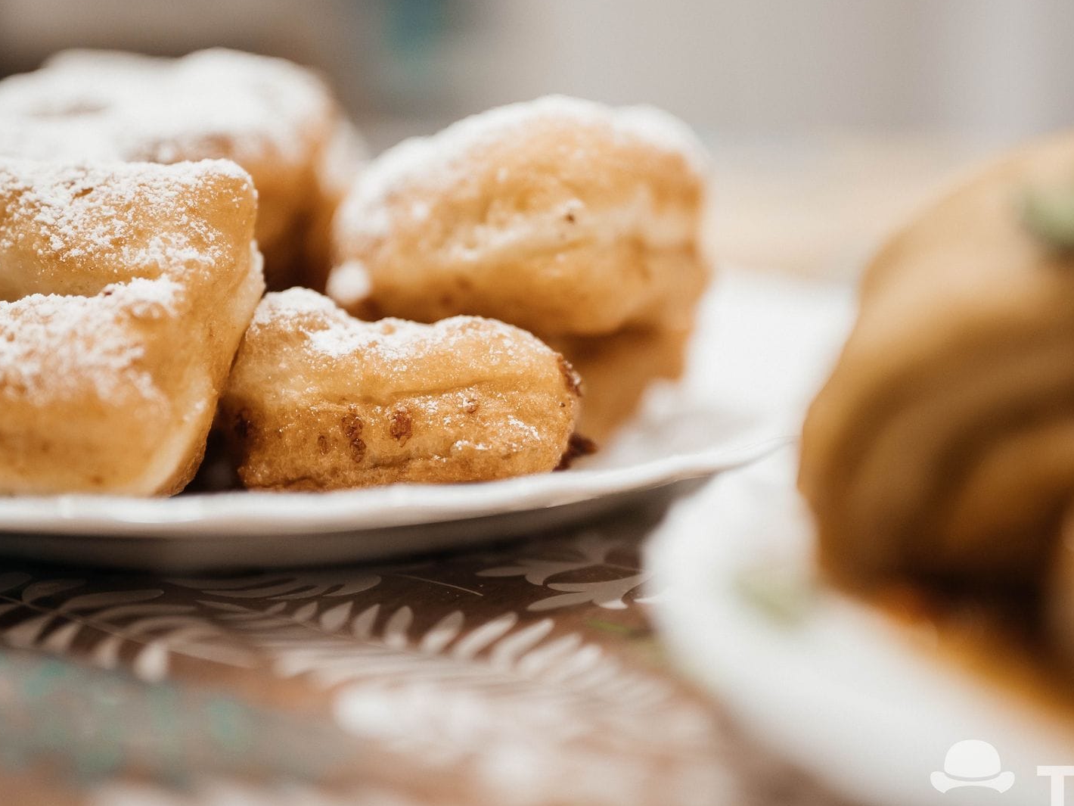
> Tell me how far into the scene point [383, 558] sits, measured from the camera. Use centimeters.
That's 26.3 centimeters.
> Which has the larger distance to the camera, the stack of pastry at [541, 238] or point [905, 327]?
The stack of pastry at [541, 238] is the more distant one.
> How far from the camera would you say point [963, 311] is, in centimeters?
I'd estimate 19.6 centimeters.
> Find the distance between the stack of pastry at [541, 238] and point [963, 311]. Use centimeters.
Straight line: 11.3 centimeters.
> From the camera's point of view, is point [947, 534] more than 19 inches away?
no
